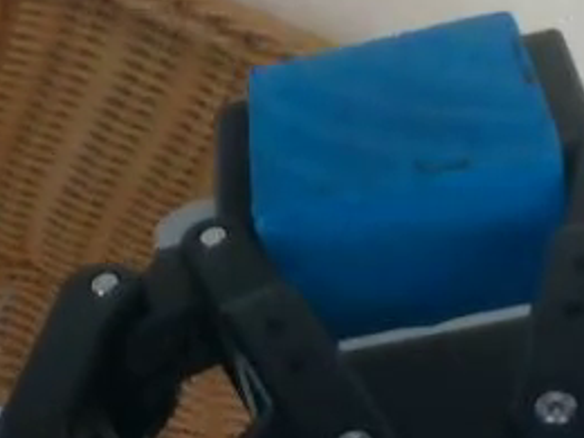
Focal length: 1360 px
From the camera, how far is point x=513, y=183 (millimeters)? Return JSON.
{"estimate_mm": 184}
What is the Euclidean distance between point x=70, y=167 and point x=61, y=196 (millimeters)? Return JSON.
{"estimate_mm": 14}
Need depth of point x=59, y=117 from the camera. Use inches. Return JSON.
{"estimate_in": 19.5}
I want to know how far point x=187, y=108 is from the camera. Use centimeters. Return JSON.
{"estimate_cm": 49.1}
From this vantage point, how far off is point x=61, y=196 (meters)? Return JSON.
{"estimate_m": 0.514}
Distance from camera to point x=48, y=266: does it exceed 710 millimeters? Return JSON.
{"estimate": false}
